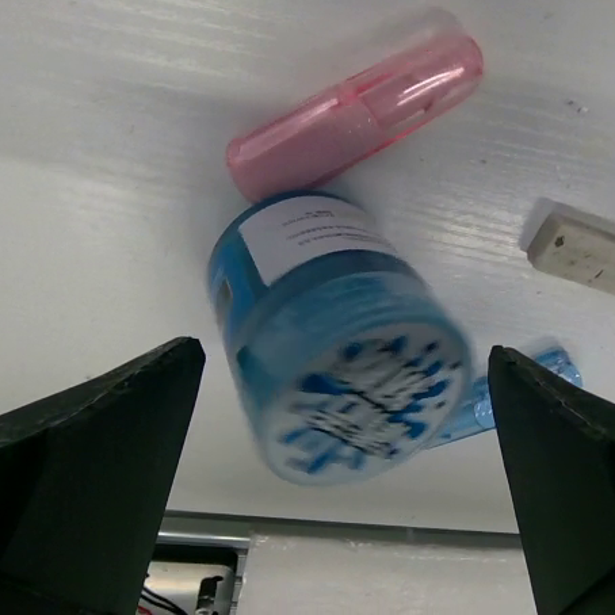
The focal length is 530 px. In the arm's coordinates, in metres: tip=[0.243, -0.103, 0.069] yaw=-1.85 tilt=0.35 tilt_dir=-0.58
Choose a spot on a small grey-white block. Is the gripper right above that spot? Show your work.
Small grey-white block: pixel (572, 249)
Where the gripper would land: (341, 354)
Offset right in the picture ~ 0.089 m
Offset up in the picture ~ 0.005 m
Picture right, in the arm's axes = (cos(yaw), sin(yaw)) = (cos(-1.85), sin(-1.85)) = (-0.276, -0.961)
Picture up, in the arm's axes = (-sin(yaw), cos(yaw)) = (0.961, -0.276)
Move = offset right * picture right + offset up * picture up = 0.089 * (-0.276, -0.961) + 0.005 * (0.961, -0.276) = (-0.020, -0.087) m
Goal = tip + move = (0.243, -0.103) + (-0.020, -0.087) = (0.223, -0.190) m
Length of the move = sqrt((-0.020)**2 + (-0.087)**2) = 0.089 m
Lined up (within 0.02 m)? 0.089 >= 0.02, so no
